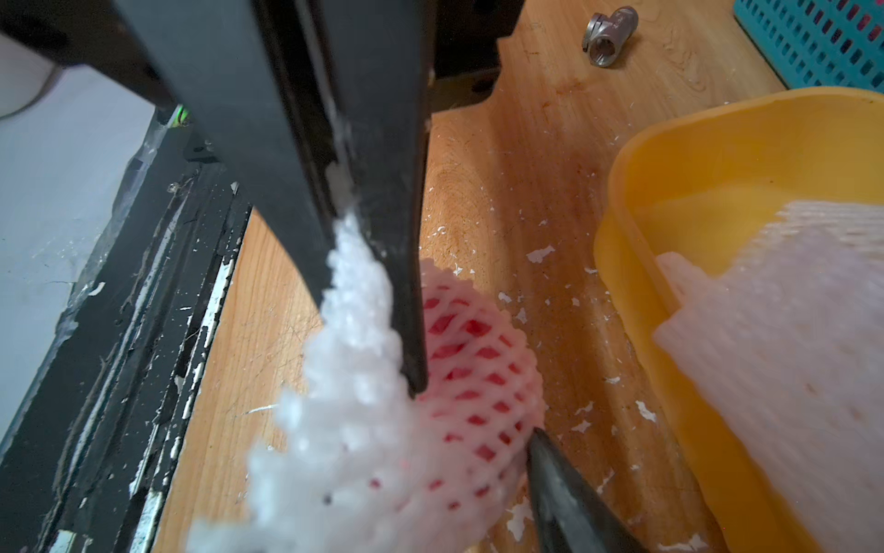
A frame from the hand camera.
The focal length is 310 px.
Input: fingertips to the small metal fitting, forward component along the gripper's axis only, in inches? Tell me briefly.
Output: Approximately 13.4 inches.
Input: Give the two-axis move, ignoring depth, that centers the gripper on the small metal fitting. Answer in inches. Tell me briefly.
Output: Go 7.3 inches right and 6.0 inches up.
Input: What is the lateral distance, with direction, from the gripper tips to the yellow tray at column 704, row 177, in inches? Tell me briefly.
Output: Looks like 8.1 inches right.
Input: How far does the hand need to go straight ahead to be even with the yellow tray, in inches? Tell me briefly.
Output: Still 7.0 inches.
